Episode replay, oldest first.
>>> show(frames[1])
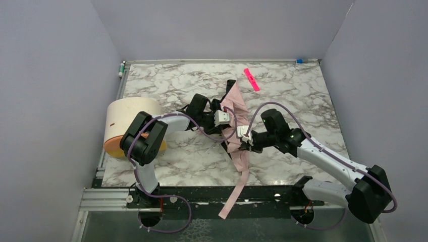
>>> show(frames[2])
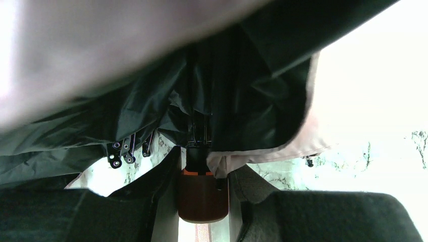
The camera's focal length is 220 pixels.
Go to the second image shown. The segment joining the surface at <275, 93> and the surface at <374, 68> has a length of 121 mm.
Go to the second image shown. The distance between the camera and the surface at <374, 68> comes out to 155 mm.
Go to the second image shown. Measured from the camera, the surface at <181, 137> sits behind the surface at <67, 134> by 27 mm.
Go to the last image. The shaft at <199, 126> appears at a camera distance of 109 mm.
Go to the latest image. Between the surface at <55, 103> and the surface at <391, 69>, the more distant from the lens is the surface at <391, 69>.
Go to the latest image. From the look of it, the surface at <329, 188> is 154 mm from the camera.
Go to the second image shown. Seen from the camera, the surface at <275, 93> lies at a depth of 82 mm.
